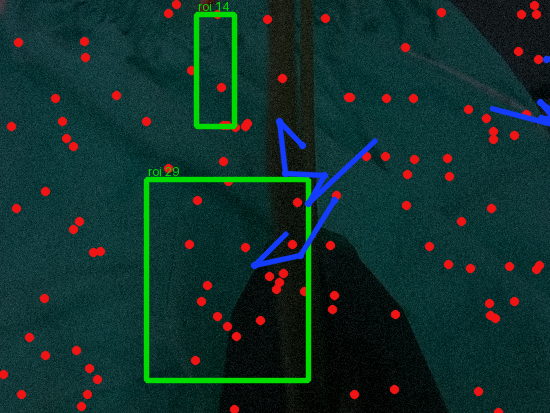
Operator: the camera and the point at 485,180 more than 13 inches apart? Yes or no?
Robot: No
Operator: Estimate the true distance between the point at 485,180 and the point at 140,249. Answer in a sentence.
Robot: The point at 140,249 lies at a distance from the point at 485,180 of about 6.1 inches.
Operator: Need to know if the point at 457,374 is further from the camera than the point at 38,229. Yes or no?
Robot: No
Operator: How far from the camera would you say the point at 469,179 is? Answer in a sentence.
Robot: The range from the camera to the point at 469,179 is 6.0 inches.
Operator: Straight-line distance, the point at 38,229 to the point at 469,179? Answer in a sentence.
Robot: Between the point at 38,229 and the point at 469,179, the distance is 8.1 inches.
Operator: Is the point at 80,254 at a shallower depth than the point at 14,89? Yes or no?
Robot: Yes
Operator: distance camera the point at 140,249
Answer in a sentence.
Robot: The distance from the camera to the point at 140,249 is 5.8 inches.
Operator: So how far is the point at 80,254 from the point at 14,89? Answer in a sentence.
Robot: The vector from the point at 80,254 to the point at 14,89 has a length of 4.9 inches.
